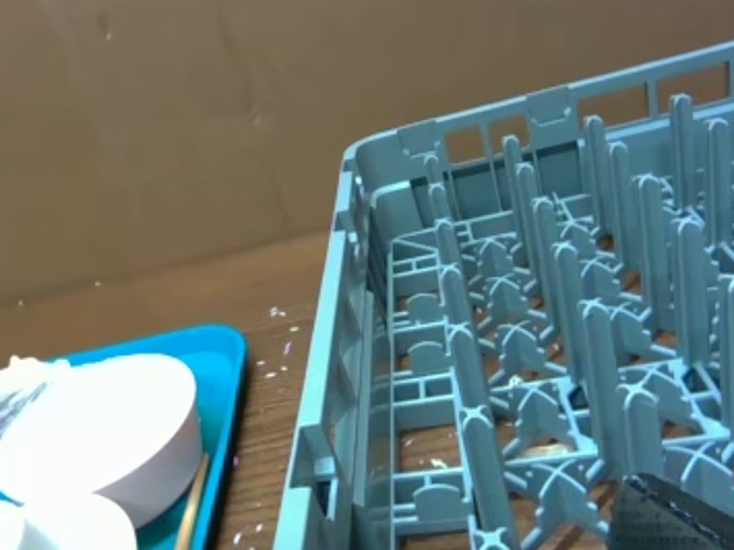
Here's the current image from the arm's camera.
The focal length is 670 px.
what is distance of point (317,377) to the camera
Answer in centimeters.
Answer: 26.3 cm
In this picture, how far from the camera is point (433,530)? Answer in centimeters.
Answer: 31.3 cm
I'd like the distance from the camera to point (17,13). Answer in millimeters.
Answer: 538 mm
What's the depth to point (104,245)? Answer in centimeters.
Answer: 65.2 cm
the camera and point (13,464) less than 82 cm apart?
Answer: Yes
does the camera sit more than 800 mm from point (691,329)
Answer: No
